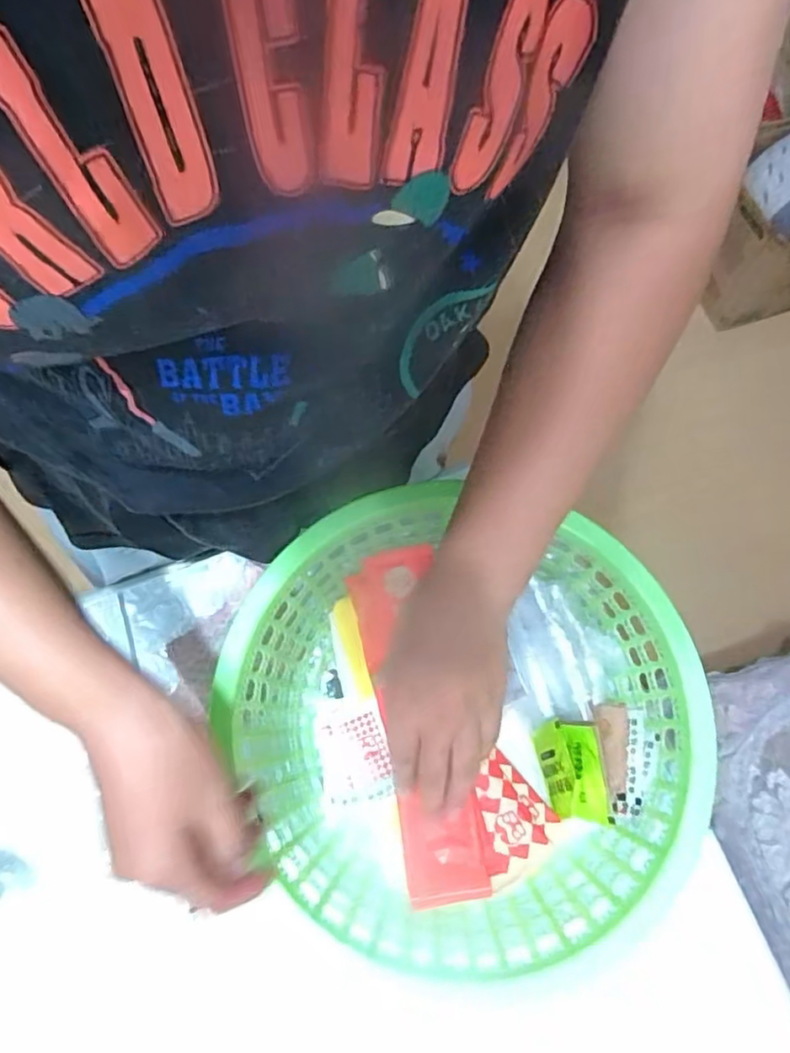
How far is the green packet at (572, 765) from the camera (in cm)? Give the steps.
Endpoints: (561, 720), (580, 819)
Physical span ≈ 7.4 cm
Span in the image = √((580 − 561)² + (819 − 720)²) = 101 px
Focal length ≈ 620 px
Distance from the camera = focal length × physical span / span in the image = 620 × 7.4 / 101 = 45.4 cm
